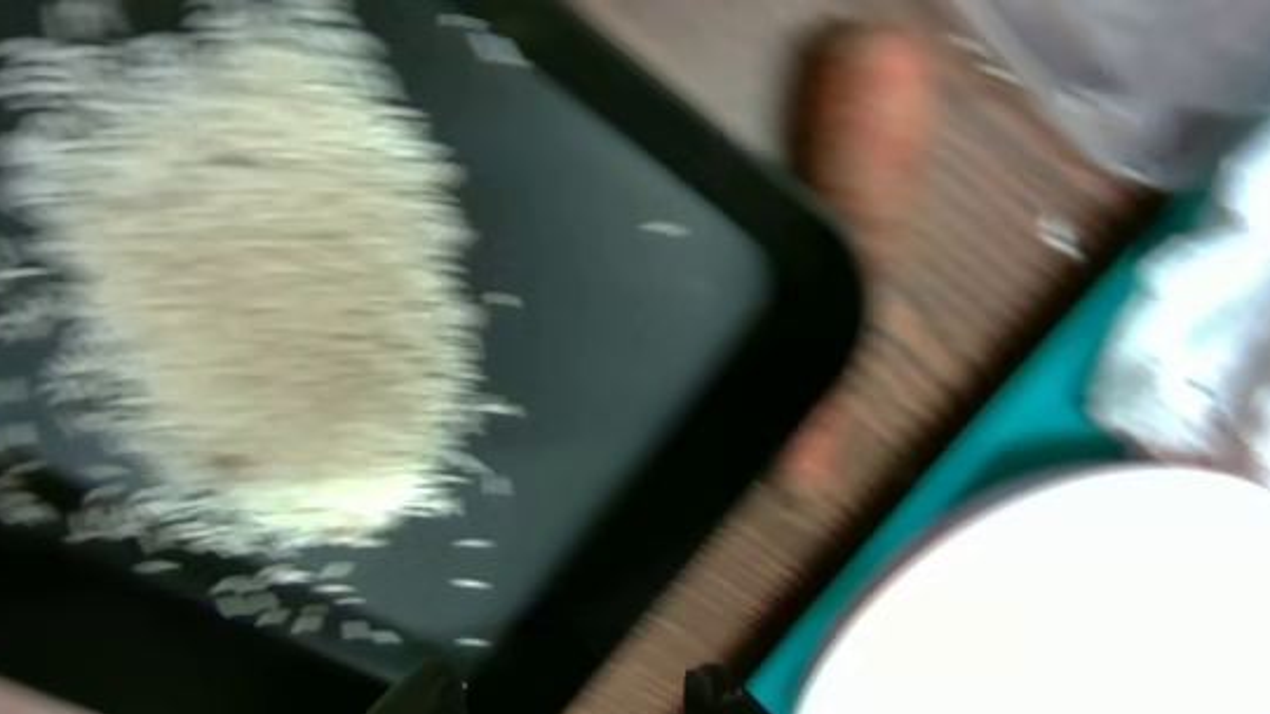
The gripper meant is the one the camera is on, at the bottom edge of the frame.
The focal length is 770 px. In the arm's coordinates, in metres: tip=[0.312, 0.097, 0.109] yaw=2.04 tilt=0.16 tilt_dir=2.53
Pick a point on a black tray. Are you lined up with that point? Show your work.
Black tray: pixel (670, 351)
Spot straight below the gripper: (512, 394)
Gap right in the picture ≈ 0.041 m
Gap up in the picture ≈ 0.011 m
Picture right, in the arm's axes = (cos(yaw), sin(yaw)) = (cos(2.04), sin(2.04)) = (-0.452, 0.892)
Picture up, in the arm's axes = (-sin(yaw), cos(yaw)) = (-0.892, -0.452)
Move = gap right × picture right + gap up × picture up = 0.041 × (-0.452, 0.892) + 0.011 × (-0.892, -0.452) = (-0.028, 0.032) m
Goal = tip + move = (0.312, 0.097) + (-0.028, 0.032) = (0.284, 0.129) m
Length of the move = √((-0.028)² + 0.032²) = 0.043 m
Lined up (within 0.02 m)? 0.043 ≥ 0.02, so no
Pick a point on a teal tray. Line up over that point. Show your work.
Teal tray: pixel (1029, 435)
Spot straight below the gripper: (512, 394)
Gap right in the picture ≈ 0.152 m
Gap up in the picture ≈ -0.018 m
Picture right, in the arm's axes = (cos(yaw), sin(yaw)) = (cos(2.04), sin(2.04)) = (-0.452, 0.892)
Picture up, in the arm's axes = (-sin(yaw), cos(yaw)) = (-0.892, -0.452)
Move = gap right × picture right + gap up × picture up = 0.152 × (-0.452, 0.892) + (-0.018) × (-0.892, -0.452) = (-0.053, 0.144) m
Goal = tip + move = (0.312, 0.097) + (-0.053, 0.144) = (0.259, 0.241) m
Length of the move = √((-0.053)² + 0.144²) = 0.153 m
Lined up before the move (within 0.02 m)? 0.153 ≥ 0.02, so no
